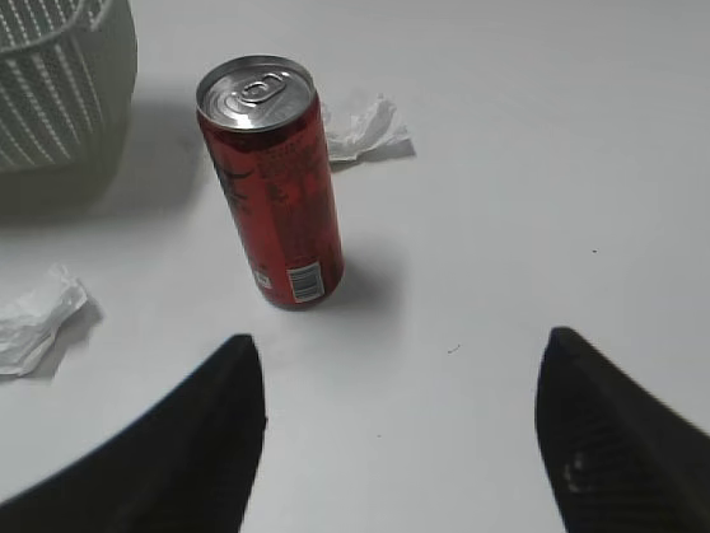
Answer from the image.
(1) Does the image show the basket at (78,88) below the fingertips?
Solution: no
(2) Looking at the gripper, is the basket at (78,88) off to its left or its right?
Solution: left
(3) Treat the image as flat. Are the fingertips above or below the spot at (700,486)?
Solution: above
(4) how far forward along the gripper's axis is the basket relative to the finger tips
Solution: 0.284 m
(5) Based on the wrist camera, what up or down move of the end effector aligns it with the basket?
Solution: 0.008 m up
